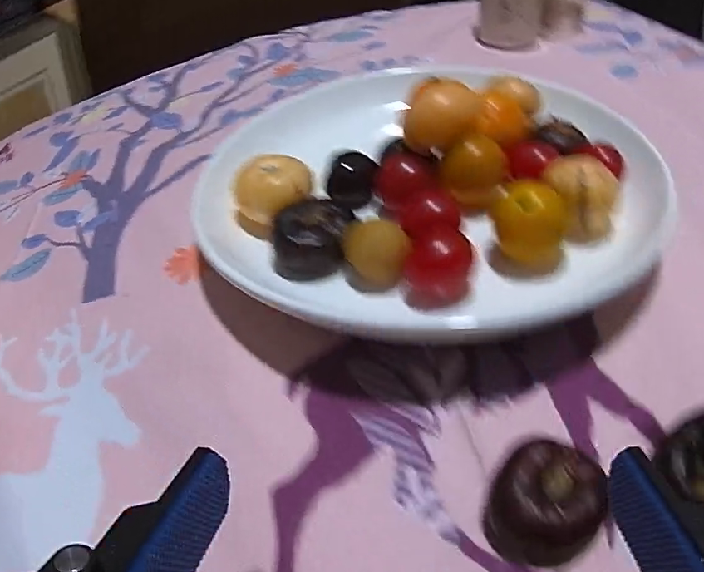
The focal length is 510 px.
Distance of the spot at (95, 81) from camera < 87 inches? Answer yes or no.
Yes
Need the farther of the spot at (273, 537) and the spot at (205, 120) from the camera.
The spot at (205, 120)
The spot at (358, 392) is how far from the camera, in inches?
8.0 inches
